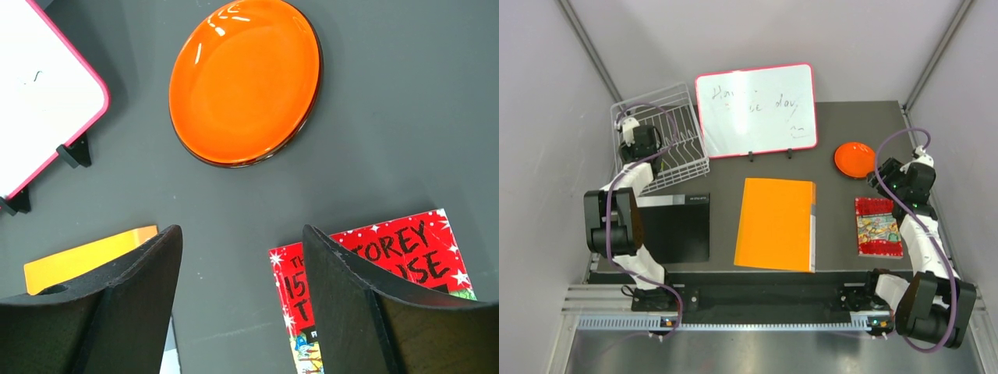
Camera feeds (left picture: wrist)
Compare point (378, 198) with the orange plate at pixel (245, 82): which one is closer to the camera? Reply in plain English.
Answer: Should be point (378, 198).
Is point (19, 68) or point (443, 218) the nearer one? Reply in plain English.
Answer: Point (443, 218) is the nearer one.
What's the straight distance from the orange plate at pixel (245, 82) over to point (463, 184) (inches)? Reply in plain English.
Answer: Somewhere around 7.6 inches.
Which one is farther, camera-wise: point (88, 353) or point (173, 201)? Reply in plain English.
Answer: Point (173, 201) is the more distant one.
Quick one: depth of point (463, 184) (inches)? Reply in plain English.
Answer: Roughly 8.3 inches from the viewpoint.
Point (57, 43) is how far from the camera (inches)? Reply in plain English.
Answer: Roughly 12.1 inches from the viewpoint.
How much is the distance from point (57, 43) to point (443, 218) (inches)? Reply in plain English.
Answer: 14.9 inches or so.
